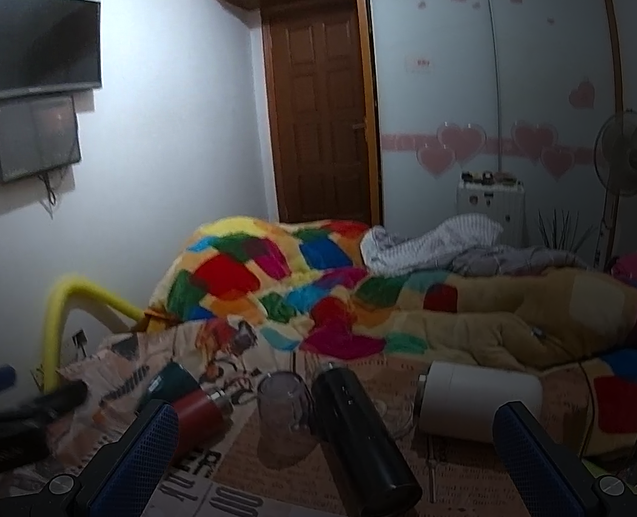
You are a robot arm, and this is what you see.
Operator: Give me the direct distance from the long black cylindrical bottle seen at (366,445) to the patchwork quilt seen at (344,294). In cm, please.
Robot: 59.6 centimeters
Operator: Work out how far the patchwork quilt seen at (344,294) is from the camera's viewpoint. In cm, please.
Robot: 91.5 centimeters
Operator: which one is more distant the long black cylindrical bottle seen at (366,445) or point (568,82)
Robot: Point (568,82)
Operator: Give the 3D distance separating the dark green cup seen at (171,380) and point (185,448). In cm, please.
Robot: 9.5 centimeters
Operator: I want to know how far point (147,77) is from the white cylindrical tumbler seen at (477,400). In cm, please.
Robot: 203.5 centimeters
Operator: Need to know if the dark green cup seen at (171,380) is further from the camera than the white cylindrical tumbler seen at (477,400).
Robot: Yes
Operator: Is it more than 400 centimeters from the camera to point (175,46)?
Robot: No
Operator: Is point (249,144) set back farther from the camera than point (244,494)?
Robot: Yes
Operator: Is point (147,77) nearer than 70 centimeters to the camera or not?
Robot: No
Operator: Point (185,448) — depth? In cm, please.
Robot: 38.9 centimeters
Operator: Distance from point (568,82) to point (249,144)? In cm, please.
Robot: 229.4 centimeters
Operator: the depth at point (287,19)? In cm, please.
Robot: 258.4 centimeters
